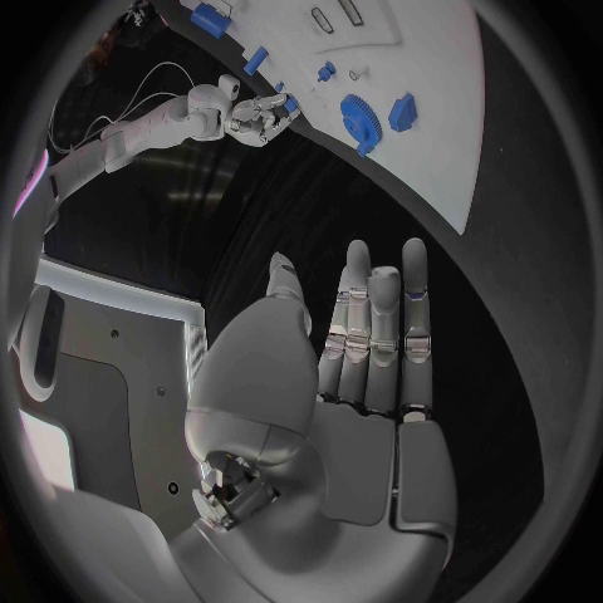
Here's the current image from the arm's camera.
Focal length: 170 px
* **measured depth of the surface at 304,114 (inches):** 11.9
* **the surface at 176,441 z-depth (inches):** 41.5
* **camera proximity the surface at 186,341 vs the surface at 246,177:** surface at 246,177
